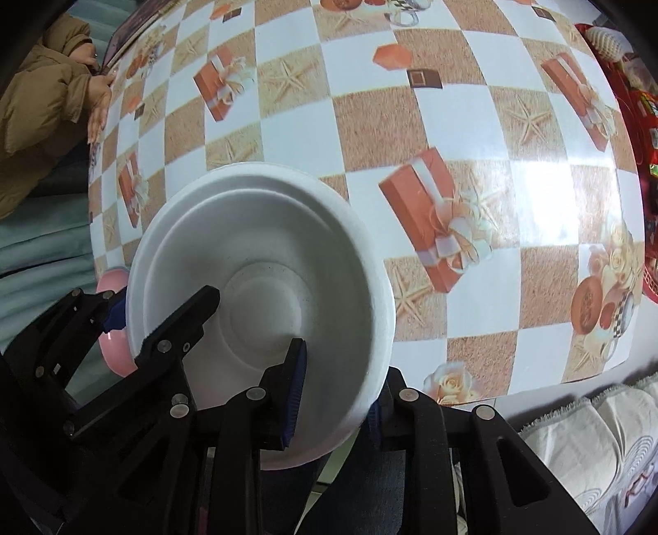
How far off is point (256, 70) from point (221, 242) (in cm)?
18.5

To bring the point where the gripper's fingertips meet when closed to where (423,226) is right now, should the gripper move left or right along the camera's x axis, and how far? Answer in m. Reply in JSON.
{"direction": "right", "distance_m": 0.065}

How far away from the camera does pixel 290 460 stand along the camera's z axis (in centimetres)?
8.9

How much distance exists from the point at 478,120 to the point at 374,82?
0.281 ft

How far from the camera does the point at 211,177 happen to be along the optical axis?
0.10 m

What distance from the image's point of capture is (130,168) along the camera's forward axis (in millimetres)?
237

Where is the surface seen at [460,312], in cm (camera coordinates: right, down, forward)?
(10.0, 2.4, 17.7)

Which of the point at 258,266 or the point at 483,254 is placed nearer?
the point at 258,266

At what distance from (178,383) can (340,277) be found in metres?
0.08

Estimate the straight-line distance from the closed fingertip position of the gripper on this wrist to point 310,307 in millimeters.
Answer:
26

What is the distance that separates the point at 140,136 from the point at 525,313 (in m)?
0.47

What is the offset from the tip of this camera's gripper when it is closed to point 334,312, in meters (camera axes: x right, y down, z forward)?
(0.000, -0.021, -0.007)

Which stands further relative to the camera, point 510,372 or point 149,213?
point 149,213

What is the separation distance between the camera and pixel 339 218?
0.09 meters

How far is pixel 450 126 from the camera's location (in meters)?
0.15

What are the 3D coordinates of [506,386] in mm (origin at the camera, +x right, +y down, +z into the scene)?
(159, 96, 176)

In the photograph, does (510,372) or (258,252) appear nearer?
(258,252)

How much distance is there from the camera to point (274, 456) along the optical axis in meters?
0.09

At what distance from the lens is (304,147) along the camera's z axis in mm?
180

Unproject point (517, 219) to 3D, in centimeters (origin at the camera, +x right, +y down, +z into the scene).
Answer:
(14.0, -4.6, 15.0)

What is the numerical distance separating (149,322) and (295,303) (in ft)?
0.28

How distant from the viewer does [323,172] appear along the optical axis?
0.595 feet

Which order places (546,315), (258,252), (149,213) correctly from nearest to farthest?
(258,252)
(546,315)
(149,213)

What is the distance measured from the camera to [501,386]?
17.7 cm

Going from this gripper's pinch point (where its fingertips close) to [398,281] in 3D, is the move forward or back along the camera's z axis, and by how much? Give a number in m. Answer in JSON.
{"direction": "forward", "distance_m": 0.057}

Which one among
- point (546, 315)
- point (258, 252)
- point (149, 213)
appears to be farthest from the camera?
point (149, 213)

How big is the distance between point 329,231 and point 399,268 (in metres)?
0.10
